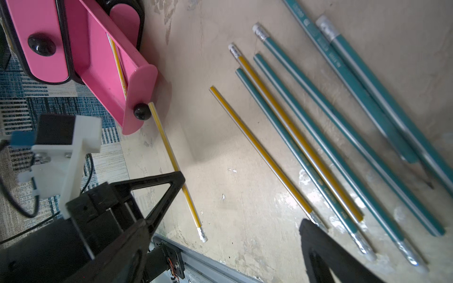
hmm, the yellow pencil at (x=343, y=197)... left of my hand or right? It's right for the yellow pencil at (x=343, y=197).
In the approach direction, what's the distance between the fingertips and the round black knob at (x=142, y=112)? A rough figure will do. 22 cm.
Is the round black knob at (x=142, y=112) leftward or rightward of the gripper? I'm going with left.
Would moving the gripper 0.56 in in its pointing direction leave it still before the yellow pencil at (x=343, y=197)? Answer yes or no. yes
